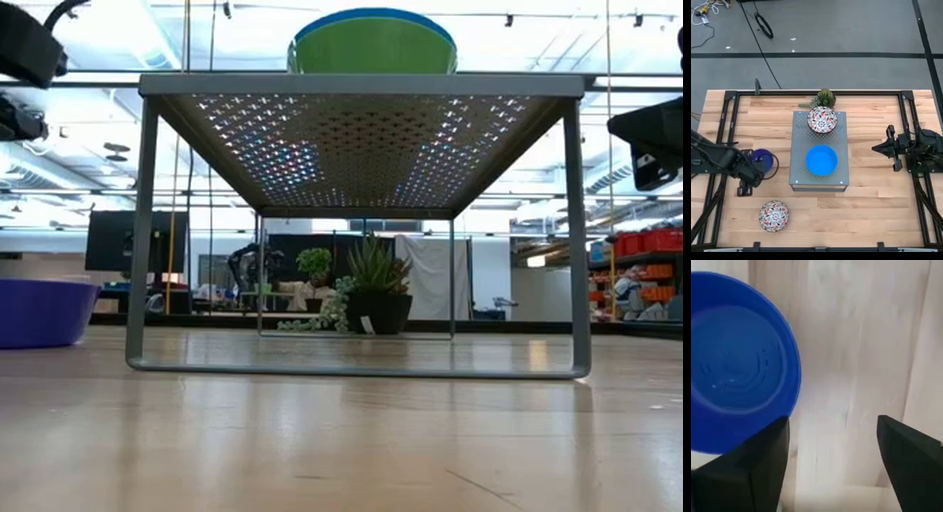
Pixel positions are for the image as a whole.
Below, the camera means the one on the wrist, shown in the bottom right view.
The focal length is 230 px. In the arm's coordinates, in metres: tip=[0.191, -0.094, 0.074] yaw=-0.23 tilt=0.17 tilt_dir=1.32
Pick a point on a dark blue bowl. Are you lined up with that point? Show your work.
Dark blue bowl: pixel (709, 361)
Spot straight below the gripper: (826, 392)
Gap right in the picture ≈ -0.097 m
Gap up in the picture ≈ 0.028 m
Picture right, in the arm's axes = (cos(yaw), sin(yaw)) = (cos(-0.23), sin(-0.23)) = (0.974, -0.228)
Picture up, in the arm's axes = (-sin(yaw), cos(yaw)) = (0.228, 0.974)
Move = gap right × picture right + gap up × picture up = -0.097 × (0.974, -0.228) + 0.028 × (0.228, 0.974) = (-0.088, 0.049) m
Goal = tip + move = (0.191, -0.094) + (-0.088, 0.049) = (0.103, -0.045) m
Length of the move = √((-0.088)² + 0.049²) = 0.101 m
Lined up (within 0.02 m)? 0.101 ≥ 0.02, so no
